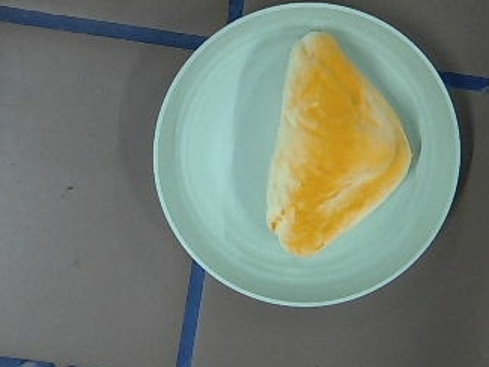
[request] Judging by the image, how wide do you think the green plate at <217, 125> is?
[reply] 20.1 centimetres
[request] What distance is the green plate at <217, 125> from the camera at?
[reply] 46.7 centimetres
